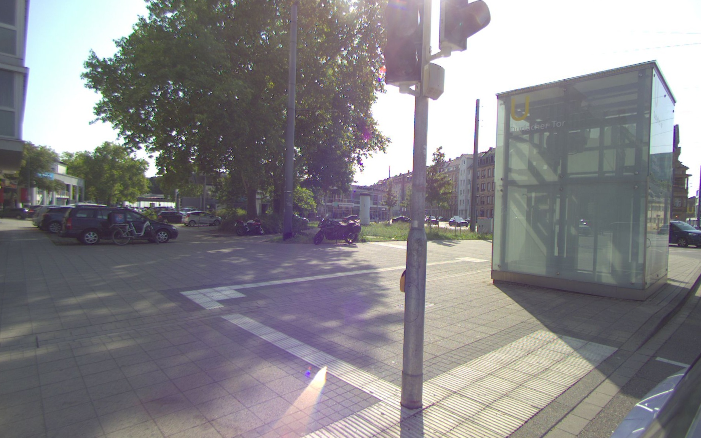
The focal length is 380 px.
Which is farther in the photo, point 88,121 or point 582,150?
point 88,121

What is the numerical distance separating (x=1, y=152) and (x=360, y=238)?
14.2m

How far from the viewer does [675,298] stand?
22.5ft

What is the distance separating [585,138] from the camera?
24.5 ft

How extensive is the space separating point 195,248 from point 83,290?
20.7 feet

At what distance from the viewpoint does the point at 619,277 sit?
23.3 feet

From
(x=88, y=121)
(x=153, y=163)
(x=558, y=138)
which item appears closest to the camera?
(x=558, y=138)

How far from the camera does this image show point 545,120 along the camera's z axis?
26.2 ft

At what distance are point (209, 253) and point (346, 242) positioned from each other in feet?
20.5

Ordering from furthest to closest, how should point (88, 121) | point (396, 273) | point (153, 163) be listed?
point (88, 121), point (153, 163), point (396, 273)

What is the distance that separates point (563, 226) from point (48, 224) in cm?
2348

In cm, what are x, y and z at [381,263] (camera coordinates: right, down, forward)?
(90, 125, 1099)

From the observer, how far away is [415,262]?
11.7 meters

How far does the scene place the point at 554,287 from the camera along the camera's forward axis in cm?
789

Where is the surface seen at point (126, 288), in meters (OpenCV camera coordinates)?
(-4.06, 1.21, 6.79)

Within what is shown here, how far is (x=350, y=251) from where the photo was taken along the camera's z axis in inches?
524

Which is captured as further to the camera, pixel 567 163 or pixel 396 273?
pixel 396 273

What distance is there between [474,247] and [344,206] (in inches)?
2445

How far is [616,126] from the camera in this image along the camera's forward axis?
7.12 metres

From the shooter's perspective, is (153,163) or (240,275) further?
(153,163)

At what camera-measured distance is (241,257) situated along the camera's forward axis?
1112 centimetres

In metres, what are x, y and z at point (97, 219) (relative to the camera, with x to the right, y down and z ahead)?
(-9.87, 0.00, 14.54)

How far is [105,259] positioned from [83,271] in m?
1.75
